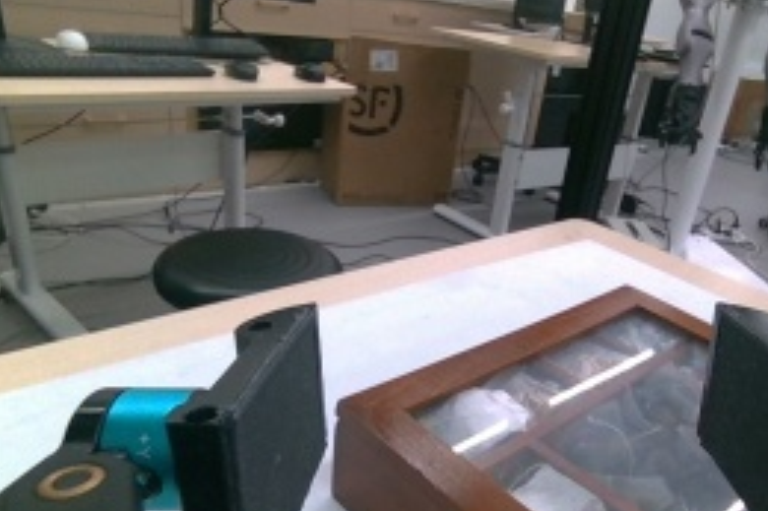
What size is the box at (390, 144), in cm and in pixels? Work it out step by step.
Actual size ≈ 64.4 cm
Edge pixels: (383, 202), (402, 46)
Size in pixels = √((402 - 383)² + (202 - 46)²) = 157 px
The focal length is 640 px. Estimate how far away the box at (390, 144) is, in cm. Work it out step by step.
Distance from the camera = focal length · actual size / size in pixels = 640 · 64.4 / 157 = 262.5 cm
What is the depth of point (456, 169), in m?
3.274
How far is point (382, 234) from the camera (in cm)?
257.1
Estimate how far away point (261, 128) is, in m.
2.677
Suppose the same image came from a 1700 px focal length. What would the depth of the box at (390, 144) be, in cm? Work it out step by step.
Distance from the camera = focal length · actual size / size in pixels = 1700 · 64.4 / 157 = 697.3 cm
